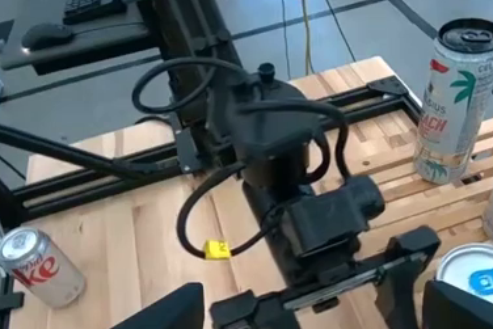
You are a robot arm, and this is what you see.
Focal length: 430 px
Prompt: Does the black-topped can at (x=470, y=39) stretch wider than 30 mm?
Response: yes

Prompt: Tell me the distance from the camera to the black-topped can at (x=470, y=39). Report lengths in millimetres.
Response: Approximately 352 mm.

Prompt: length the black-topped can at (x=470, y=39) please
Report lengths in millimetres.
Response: It measures roughly 158 mm.

